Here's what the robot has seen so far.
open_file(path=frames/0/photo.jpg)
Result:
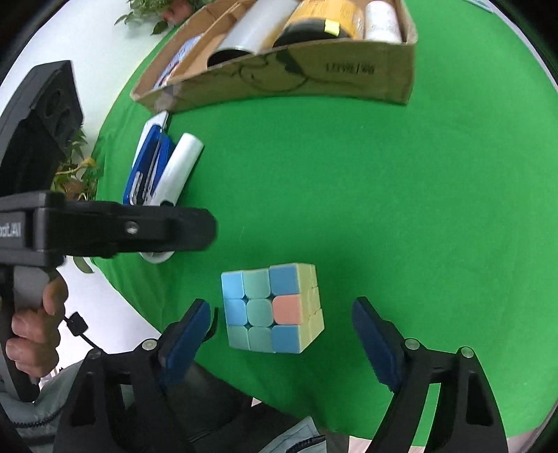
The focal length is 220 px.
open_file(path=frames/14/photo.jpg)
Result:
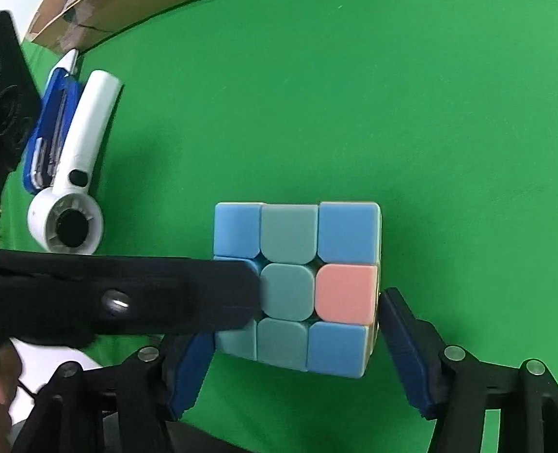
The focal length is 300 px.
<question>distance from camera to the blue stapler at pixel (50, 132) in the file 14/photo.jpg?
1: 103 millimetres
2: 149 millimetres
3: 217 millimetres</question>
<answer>3: 217 millimetres</answer>
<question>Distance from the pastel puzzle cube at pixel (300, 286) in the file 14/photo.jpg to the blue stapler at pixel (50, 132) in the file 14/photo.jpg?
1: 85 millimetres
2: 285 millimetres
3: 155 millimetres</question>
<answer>2: 285 millimetres</answer>
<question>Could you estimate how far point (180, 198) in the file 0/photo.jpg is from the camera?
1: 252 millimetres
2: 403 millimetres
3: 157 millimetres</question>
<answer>1: 252 millimetres</answer>
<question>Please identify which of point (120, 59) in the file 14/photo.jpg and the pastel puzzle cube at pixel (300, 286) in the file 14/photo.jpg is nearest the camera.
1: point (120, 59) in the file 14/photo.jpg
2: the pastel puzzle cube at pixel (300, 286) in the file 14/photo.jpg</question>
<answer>2: the pastel puzzle cube at pixel (300, 286) in the file 14/photo.jpg</answer>
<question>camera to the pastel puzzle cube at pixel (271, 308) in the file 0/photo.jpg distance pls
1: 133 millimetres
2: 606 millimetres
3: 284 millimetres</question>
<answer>1: 133 millimetres</answer>
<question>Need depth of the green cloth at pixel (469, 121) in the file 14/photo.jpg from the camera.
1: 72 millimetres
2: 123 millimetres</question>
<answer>2: 123 millimetres</answer>
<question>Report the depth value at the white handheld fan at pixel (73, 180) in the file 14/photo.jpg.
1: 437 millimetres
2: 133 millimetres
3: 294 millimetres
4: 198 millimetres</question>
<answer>4: 198 millimetres</answer>
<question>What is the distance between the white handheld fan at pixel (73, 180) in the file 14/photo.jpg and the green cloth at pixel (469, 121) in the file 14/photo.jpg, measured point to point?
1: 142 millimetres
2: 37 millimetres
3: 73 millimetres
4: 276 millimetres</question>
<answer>4: 276 millimetres</answer>
